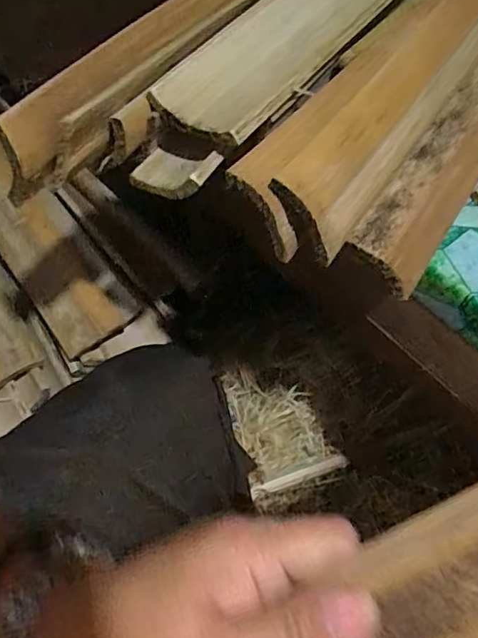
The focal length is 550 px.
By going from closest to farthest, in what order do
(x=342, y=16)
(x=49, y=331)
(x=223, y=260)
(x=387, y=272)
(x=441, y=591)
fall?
1. (x=441, y=591)
2. (x=387, y=272)
3. (x=342, y=16)
4. (x=49, y=331)
5. (x=223, y=260)

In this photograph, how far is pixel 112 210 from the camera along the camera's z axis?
655mm

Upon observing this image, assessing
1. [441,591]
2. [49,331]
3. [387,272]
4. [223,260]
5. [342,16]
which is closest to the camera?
[441,591]

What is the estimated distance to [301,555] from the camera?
0.691ft

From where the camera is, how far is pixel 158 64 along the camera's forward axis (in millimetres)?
352

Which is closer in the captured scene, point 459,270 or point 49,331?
point 459,270

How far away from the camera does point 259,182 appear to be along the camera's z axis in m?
0.313

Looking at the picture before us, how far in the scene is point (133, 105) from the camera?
342mm

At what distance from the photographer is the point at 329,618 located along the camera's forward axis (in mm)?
194

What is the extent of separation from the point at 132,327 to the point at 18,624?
44.2 cm

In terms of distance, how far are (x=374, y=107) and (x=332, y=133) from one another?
0.048 meters

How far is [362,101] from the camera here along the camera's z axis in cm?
35.2

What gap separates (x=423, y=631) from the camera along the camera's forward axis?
0.188 metres

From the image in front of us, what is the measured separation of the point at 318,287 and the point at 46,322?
337 mm

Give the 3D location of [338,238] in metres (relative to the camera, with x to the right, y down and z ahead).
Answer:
(0.062, -0.051, 0.338)

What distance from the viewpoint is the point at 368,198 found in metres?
0.356

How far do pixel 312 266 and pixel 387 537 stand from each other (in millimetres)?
516

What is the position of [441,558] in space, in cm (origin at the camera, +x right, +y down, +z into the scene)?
(6.7, 7.9, 19.1)

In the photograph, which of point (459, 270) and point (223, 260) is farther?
point (223, 260)

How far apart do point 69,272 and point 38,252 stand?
0.049m

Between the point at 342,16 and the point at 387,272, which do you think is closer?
the point at 387,272

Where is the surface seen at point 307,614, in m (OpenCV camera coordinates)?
(0.023, 0.100, 0.196)

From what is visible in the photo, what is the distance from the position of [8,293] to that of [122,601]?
479 mm
